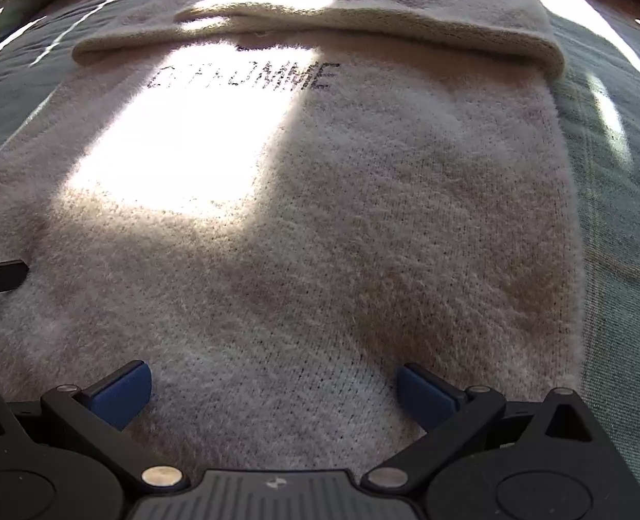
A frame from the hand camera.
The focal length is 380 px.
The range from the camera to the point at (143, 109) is 247 millimetres.
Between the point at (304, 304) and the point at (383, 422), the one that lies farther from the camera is the point at (304, 304).
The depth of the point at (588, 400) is 128 millimetres.
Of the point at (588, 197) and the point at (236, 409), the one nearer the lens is the point at (236, 409).
